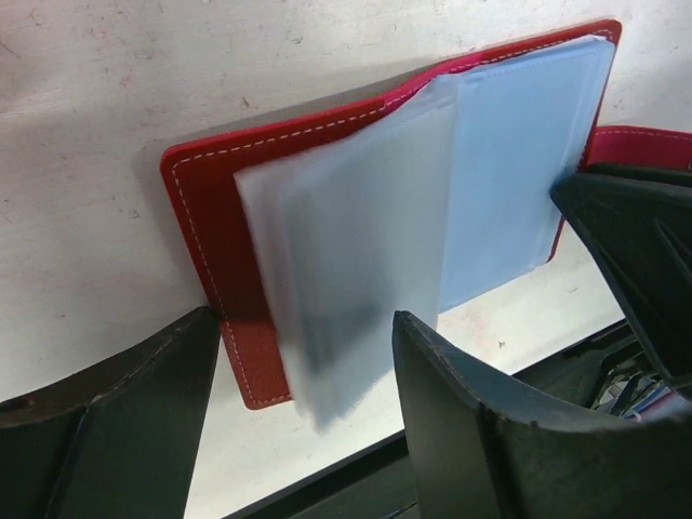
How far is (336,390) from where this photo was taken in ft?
0.60

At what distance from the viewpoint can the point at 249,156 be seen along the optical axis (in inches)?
4.75

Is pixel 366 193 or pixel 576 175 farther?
pixel 576 175

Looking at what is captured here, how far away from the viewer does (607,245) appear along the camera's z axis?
0.18 m

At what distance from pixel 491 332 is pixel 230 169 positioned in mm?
175

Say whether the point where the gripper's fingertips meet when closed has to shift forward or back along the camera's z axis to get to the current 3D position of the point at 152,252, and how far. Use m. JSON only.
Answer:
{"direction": "back", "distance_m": 0.022}

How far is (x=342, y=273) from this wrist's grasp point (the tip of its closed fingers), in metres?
0.02

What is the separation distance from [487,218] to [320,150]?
83mm

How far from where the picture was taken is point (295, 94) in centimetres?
12.2

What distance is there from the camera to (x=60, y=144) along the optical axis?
0.10m

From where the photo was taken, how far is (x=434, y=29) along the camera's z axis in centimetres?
13.2

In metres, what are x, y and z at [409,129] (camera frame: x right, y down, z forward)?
(0.018, -0.037, 0.136)

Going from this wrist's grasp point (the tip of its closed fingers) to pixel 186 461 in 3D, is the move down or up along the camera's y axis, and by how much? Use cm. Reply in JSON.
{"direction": "down", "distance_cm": 3.2}

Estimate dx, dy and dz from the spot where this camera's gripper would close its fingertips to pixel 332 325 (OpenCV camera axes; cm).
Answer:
(0.9, 0.4, 1.3)

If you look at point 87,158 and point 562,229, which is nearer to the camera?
point 87,158

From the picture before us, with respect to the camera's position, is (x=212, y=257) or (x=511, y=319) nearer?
(x=212, y=257)

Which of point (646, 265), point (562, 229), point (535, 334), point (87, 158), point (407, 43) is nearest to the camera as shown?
point (87, 158)

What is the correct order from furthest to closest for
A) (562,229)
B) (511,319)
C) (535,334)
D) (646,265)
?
(535,334) > (511,319) > (562,229) > (646,265)

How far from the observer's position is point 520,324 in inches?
10.06

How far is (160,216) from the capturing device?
0.400ft

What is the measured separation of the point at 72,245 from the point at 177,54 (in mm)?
54

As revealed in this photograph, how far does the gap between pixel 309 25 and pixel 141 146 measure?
0.166 feet

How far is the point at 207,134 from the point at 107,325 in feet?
0.21

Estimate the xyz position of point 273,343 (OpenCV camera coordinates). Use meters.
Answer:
(-0.026, 0.029, 0.163)

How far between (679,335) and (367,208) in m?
0.12

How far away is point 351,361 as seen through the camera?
0.18 metres

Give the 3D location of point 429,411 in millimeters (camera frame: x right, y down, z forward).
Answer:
(17, 32, 99)
